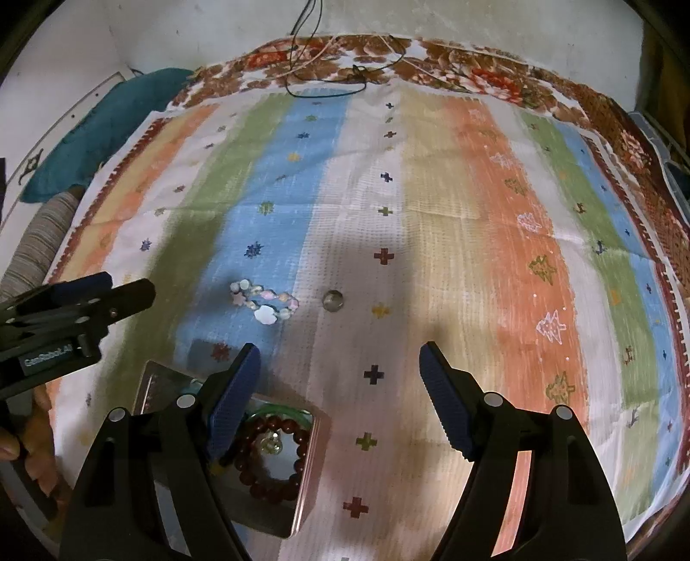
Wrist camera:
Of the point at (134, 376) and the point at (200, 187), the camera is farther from the point at (200, 187).
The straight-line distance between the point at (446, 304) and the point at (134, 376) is 33.1 cm.
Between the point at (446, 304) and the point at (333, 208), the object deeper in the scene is the point at (333, 208).
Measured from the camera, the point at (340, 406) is 19.6 cm away.
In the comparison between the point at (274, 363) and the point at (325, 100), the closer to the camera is the point at (274, 363).
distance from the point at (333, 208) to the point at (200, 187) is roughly 22.3 cm
